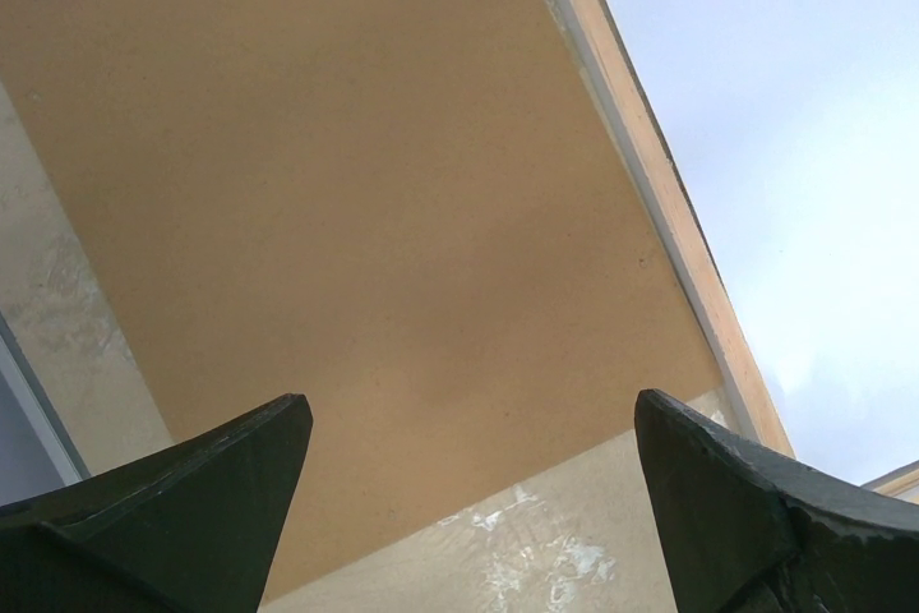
The gripper's remaining advance to be level with the brown backing board at (340, 178) is 0.191 m.
With respect to the gripper tips, the lateral displacement of the brown backing board at (340, 178) is 0.086 m to the left.
